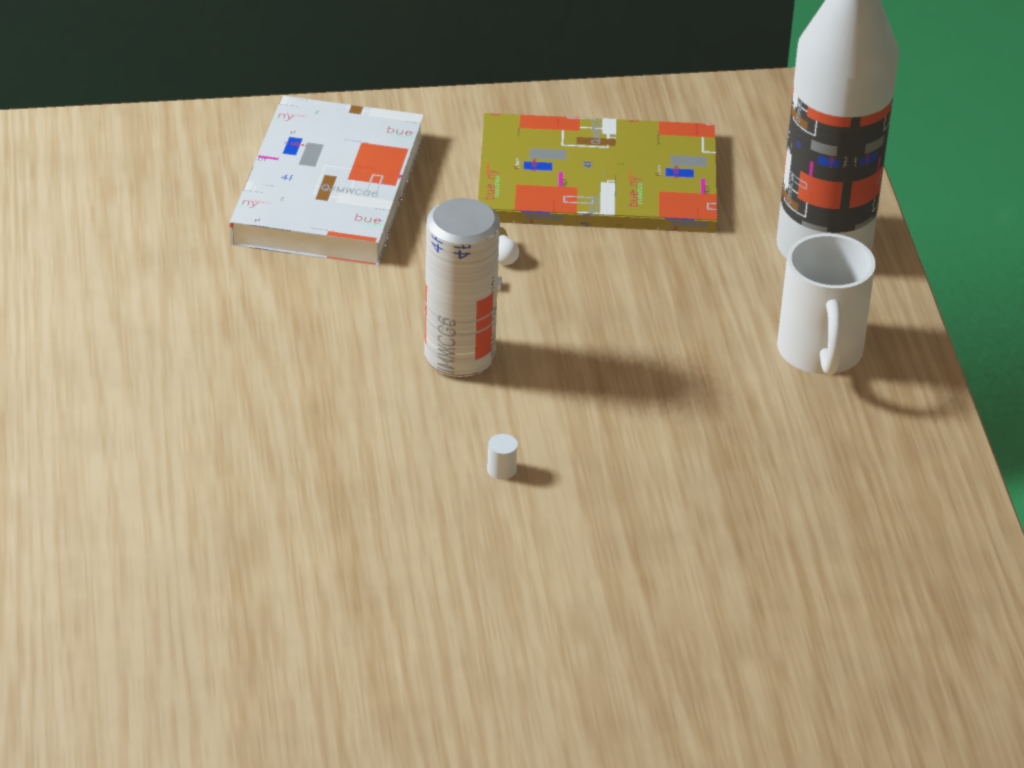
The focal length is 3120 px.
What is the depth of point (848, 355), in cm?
234.1
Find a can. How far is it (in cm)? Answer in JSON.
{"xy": [461, 287], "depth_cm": 226.8}
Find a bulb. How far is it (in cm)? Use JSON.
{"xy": [507, 249], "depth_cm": 242.0}
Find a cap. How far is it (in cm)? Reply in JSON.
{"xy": [502, 456], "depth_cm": 223.1}
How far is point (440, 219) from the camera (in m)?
2.256
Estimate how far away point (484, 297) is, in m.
2.282
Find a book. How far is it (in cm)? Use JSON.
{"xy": [599, 172], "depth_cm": 250.8}
